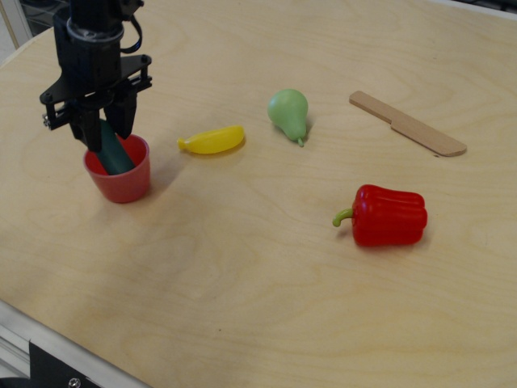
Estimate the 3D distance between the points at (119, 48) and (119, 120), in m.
0.08
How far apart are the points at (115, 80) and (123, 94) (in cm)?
2.0
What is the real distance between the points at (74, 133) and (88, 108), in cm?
4.5
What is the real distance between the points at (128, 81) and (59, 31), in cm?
6.5
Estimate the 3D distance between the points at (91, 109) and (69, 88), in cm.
2.3
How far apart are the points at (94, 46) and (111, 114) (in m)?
0.09
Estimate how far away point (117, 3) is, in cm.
33.8
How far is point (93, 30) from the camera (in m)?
0.35
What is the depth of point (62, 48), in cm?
38.1
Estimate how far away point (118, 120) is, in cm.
43.6
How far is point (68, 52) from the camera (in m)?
0.38
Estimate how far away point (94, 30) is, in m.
0.35
